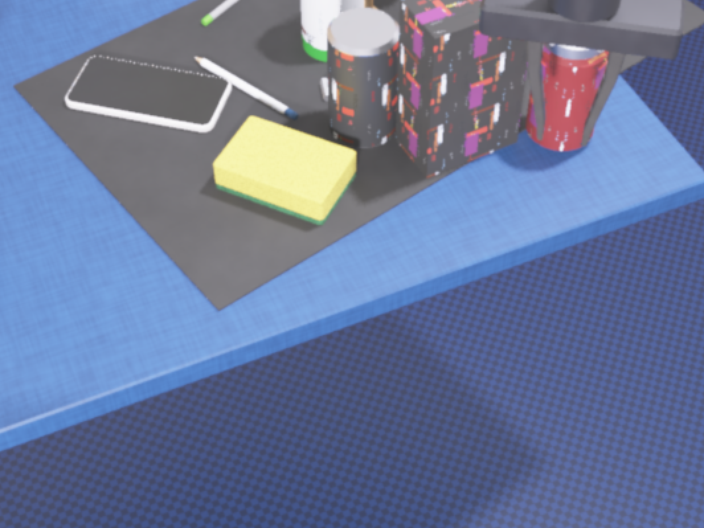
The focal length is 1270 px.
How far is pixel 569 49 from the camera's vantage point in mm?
1105

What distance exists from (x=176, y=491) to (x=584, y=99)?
1106mm

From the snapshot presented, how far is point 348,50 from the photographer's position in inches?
43.92

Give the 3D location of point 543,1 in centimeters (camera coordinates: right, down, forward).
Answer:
(13.5, -18.5, 89.0)

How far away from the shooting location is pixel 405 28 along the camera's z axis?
109.7 centimetres

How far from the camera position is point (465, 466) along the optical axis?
6.656ft

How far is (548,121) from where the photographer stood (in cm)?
117.2

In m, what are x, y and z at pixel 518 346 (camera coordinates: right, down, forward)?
(0.286, 0.141, 2.181)

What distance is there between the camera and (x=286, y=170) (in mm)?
1143

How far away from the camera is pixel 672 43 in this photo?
0.874m

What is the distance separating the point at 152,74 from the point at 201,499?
0.919m

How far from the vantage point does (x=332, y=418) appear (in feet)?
6.851

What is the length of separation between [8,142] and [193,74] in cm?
19.1

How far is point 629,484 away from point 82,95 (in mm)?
1156

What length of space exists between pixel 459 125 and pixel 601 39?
0.277 metres

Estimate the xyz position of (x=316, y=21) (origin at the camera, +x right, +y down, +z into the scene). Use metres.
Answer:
(-0.035, -0.239, 1.251)

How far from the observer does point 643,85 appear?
2.608 m
